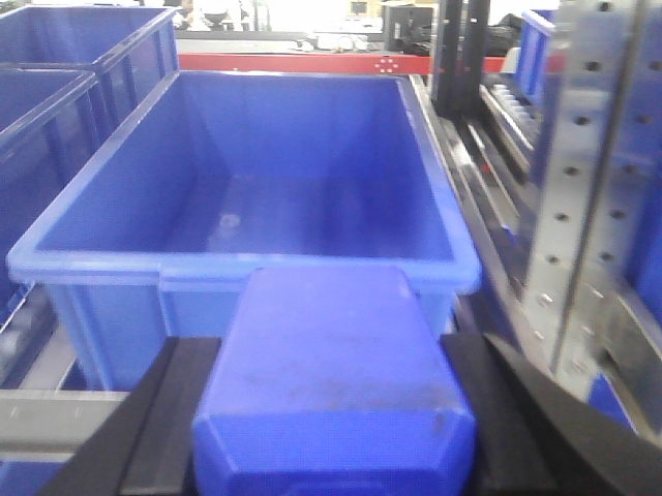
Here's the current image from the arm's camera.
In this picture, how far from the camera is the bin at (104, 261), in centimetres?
Approx. 38.5 cm
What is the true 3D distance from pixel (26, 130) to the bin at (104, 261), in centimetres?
Approx. 32.5 cm
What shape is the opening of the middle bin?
roughly rectangular
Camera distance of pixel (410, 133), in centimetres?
Approx. 61.3 cm
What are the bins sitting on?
The bins are on a metal shelving rack.
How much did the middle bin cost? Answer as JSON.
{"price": null, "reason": "can't tell from the photo"}
